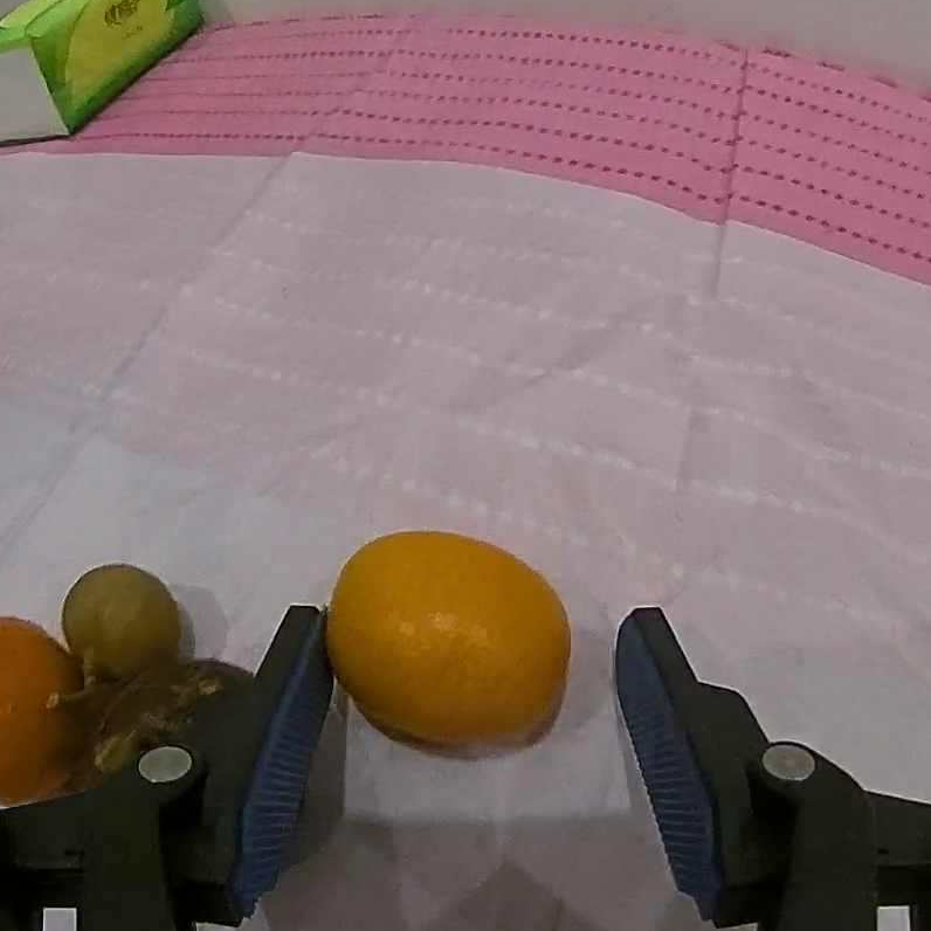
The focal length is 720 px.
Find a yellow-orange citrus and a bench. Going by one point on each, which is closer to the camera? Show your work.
Yellow-orange citrus: at (449, 654), depth ≈ 10.3 cm
Bench: at (595, 303), depth ≈ 18.5 cm
Compare the depths: 10.3 < 18.5
Closer to the camera: yellow-orange citrus
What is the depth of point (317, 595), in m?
0.141
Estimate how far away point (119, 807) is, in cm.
6.5
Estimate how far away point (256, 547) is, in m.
0.149
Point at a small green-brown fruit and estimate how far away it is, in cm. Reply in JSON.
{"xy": [122, 619], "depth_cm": 12.0}
